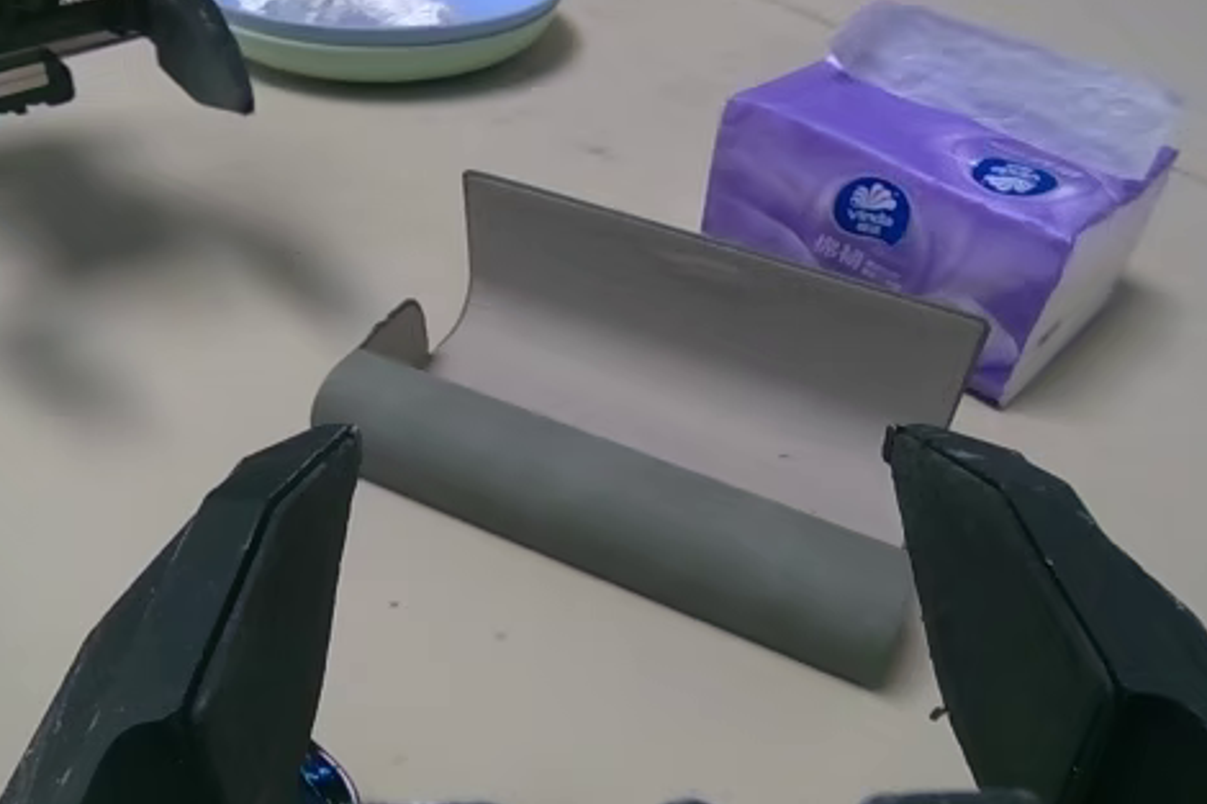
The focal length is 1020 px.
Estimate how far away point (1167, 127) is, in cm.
29.4
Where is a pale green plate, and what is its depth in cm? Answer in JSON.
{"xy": [358, 65], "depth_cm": 46.3}
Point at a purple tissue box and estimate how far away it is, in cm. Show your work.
Location: (853, 181)
Endpoints: (709, 181), (1113, 283)
Apparent span = √((1113 − 709)² + (283 − 181)²) = 417 px
Real span ≈ 13.5 cm
Depth = focal length × real span ÷ apparent span = 1020 × 13.5 ÷ 417 = 33.0 cm
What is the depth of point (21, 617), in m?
0.229
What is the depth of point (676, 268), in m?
0.290
